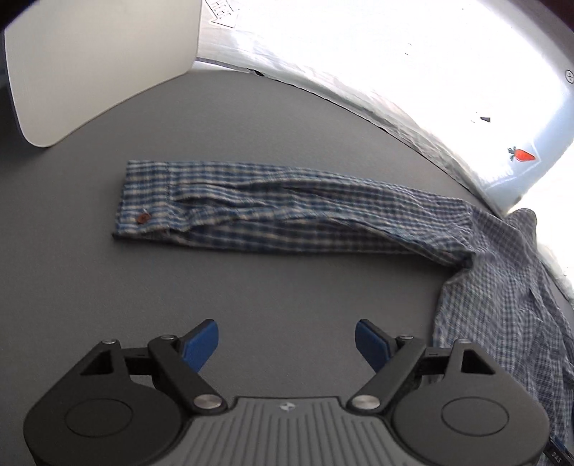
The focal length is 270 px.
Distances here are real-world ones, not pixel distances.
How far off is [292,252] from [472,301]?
25.9 cm

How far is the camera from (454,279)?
11.67 inches

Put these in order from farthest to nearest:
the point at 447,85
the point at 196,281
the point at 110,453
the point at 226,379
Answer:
1. the point at 447,85
2. the point at 196,281
3. the point at 226,379
4. the point at 110,453

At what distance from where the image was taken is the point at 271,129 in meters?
0.361

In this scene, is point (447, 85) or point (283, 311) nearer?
point (283, 311)

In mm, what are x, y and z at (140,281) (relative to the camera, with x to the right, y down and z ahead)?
(-117, 18, 196)

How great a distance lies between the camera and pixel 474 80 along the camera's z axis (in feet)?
1.088

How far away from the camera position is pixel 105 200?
0.223 metres

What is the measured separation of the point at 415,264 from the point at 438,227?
112 mm

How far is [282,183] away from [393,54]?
39.7 centimetres

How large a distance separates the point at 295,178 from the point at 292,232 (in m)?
0.083

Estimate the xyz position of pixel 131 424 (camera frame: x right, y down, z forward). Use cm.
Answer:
(-3.5, 3.8, 4.6)

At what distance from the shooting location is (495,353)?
258mm

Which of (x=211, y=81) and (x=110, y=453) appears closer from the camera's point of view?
(x=110, y=453)

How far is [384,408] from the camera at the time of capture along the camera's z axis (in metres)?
0.057

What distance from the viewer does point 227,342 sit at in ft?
0.634

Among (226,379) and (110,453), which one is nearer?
(110,453)

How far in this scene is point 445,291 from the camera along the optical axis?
289 millimetres

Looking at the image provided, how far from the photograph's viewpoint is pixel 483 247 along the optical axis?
1.212 feet

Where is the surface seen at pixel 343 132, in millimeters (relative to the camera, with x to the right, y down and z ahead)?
(102, -220, 422)

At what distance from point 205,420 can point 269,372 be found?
0.146 metres

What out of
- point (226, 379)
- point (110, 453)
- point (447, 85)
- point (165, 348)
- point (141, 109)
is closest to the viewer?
point (110, 453)

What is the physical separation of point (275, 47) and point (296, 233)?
1.544 feet
